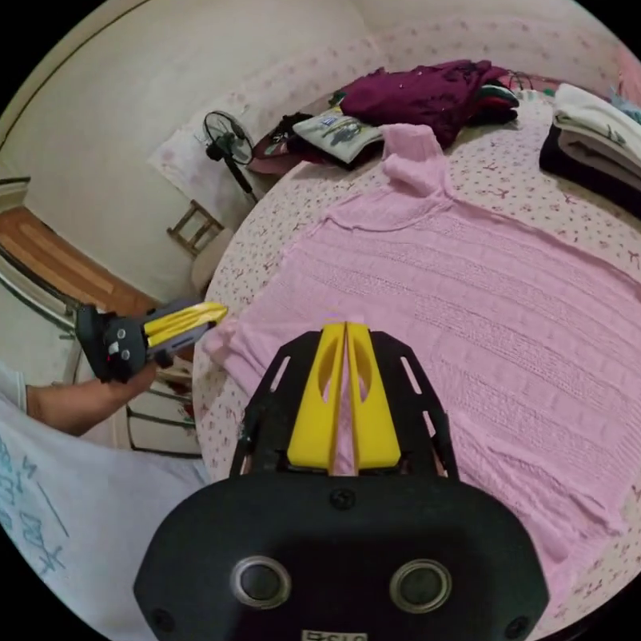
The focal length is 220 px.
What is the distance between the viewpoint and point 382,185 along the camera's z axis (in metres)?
0.415

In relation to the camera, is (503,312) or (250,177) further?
(250,177)

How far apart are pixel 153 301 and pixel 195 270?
0.532 metres

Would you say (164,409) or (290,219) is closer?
(290,219)

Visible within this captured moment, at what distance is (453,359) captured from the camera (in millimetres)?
208

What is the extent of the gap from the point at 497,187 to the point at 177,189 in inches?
80.15

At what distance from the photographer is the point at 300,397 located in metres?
0.078

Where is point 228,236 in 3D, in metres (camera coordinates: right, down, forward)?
(-0.700, -0.635, 1.563)

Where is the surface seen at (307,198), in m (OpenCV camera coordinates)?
(-0.040, -0.324, 0.549)

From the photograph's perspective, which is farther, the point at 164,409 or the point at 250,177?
the point at 250,177

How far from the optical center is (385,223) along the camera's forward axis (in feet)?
1.136

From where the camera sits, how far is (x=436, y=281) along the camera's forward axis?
256 mm

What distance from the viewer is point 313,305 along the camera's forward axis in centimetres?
35.0

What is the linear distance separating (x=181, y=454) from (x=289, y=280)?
0.672 m

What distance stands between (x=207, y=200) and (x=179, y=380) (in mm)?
1506

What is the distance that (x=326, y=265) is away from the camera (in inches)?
14.74

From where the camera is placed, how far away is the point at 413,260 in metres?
0.287

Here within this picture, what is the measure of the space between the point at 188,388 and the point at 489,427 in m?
1.098

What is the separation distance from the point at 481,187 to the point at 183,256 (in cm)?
209.0

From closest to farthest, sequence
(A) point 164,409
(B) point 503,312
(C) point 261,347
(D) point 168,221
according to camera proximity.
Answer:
(B) point 503,312 → (C) point 261,347 → (A) point 164,409 → (D) point 168,221

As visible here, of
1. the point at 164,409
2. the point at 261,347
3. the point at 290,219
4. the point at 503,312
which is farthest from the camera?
the point at 164,409

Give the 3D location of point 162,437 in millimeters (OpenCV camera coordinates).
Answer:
(-538, 382, 586)

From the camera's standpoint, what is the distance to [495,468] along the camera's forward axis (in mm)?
130
